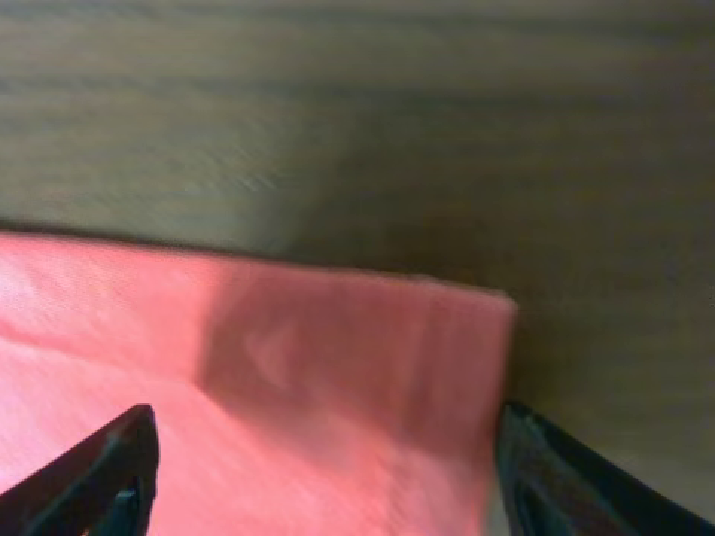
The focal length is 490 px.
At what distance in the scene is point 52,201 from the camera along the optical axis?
11.3cm

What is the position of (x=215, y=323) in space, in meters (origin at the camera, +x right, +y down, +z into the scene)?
(-0.033, 0.013, 0.110)

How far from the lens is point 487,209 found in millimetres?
101

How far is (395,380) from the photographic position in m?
0.106

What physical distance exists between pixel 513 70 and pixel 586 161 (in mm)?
23

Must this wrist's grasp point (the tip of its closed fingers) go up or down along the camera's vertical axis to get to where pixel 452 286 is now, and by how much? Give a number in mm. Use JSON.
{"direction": "up", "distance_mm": 30}

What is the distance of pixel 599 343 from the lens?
0.331 feet

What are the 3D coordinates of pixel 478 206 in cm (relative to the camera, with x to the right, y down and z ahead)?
(2.5, -1.3, 10.1)

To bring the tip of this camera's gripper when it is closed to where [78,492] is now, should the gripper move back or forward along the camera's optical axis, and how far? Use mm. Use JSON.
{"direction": "back", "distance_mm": 31}

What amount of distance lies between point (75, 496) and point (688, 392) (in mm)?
110

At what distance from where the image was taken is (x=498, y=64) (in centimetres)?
9.9

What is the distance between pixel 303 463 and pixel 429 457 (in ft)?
0.094

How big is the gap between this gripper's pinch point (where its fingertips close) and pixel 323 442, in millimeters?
16

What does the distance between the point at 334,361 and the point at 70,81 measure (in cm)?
9.1

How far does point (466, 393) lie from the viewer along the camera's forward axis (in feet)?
0.344

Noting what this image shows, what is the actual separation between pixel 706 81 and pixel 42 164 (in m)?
0.144

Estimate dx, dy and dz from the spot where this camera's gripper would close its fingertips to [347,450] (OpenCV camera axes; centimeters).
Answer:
(0.5, 0.7, 1.4)

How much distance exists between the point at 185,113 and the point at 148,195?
0.82 inches

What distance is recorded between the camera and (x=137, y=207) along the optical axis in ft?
0.363

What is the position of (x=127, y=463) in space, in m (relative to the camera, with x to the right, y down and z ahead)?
(-0.039, 0.033, 0.078)

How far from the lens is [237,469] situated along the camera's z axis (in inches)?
4.43

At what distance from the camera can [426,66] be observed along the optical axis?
100mm
